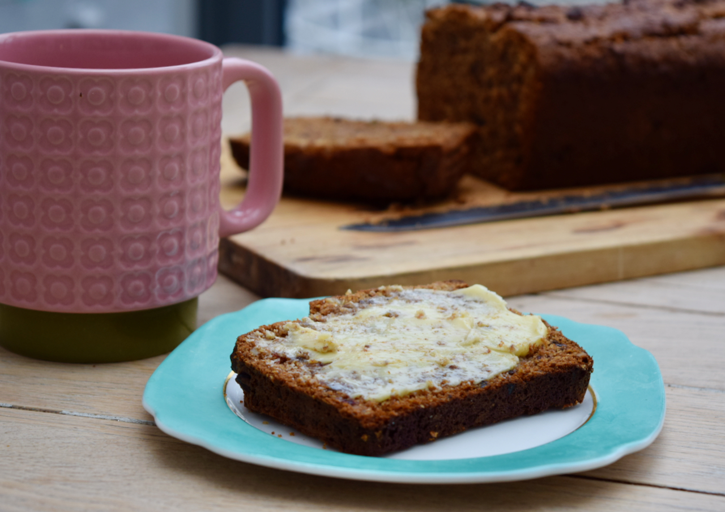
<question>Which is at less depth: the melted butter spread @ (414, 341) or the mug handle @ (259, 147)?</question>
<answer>melted butter spread</answer>
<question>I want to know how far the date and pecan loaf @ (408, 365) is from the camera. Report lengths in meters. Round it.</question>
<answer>0.39</answer>
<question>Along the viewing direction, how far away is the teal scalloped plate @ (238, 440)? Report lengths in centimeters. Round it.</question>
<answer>37</answer>
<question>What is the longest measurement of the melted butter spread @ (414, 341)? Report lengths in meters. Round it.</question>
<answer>0.09</answer>
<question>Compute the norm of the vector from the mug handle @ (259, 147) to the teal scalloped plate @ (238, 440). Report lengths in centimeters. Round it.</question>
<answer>16</answer>
